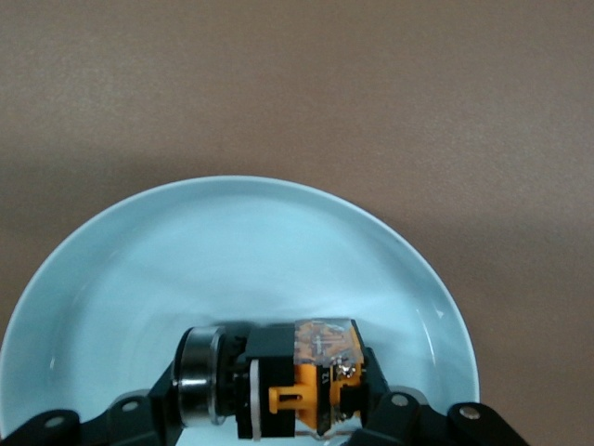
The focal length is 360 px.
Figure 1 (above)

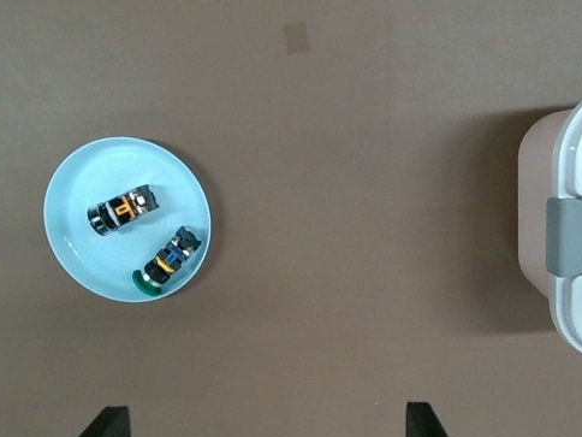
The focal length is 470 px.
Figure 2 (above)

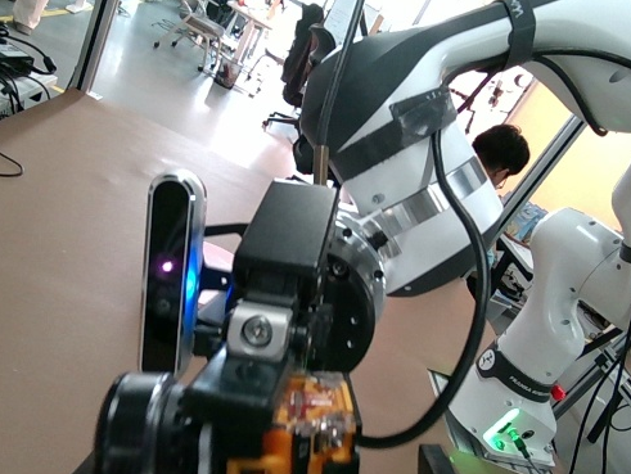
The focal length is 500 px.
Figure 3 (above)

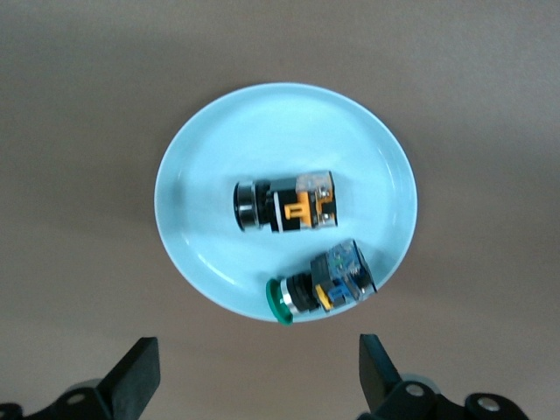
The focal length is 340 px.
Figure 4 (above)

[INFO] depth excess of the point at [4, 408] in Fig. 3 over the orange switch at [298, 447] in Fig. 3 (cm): 34.4
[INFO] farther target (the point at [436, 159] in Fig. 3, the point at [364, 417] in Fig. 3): point at [364, 417] in Fig. 3
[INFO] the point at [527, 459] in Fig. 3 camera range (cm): 84.9
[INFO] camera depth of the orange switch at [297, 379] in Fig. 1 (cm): 12.1
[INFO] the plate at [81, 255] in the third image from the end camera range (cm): 54.2
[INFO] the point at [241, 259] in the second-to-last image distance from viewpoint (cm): 18.3
